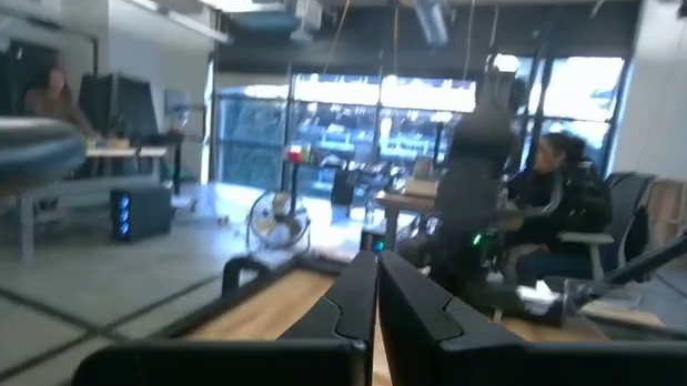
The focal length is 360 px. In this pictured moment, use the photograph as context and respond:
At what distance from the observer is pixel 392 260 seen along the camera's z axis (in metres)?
0.10

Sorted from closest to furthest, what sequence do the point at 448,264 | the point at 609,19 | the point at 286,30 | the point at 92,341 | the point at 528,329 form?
the point at 448,264 → the point at 528,329 → the point at 92,341 → the point at 609,19 → the point at 286,30

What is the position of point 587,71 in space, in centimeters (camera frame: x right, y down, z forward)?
(270.8, -134.8, 392.9)

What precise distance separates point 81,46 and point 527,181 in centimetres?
449.5

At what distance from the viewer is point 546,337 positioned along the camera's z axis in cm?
58.1

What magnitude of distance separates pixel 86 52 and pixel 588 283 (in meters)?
4.87

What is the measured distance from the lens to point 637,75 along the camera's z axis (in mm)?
3710

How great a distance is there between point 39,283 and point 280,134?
322.8cm

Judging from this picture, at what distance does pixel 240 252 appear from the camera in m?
3.44

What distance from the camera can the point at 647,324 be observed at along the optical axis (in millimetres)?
599

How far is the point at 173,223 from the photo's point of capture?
4063 mm

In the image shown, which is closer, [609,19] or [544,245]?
[544,245]

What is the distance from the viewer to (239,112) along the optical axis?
519.9cm

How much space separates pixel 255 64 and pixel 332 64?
1140 mm

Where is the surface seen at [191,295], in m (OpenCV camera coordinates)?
(-1.030, 0.696, 2.429)

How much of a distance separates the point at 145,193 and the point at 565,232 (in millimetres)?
3375

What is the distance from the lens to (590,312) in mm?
624

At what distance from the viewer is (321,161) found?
15.627 feet

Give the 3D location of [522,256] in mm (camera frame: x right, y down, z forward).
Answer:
(963, 345, 1914)

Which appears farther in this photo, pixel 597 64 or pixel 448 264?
pixel 597 64

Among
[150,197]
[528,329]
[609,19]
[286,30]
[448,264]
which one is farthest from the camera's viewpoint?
[286,30]

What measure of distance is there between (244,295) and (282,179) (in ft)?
14.76

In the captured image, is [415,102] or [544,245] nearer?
[544,245]
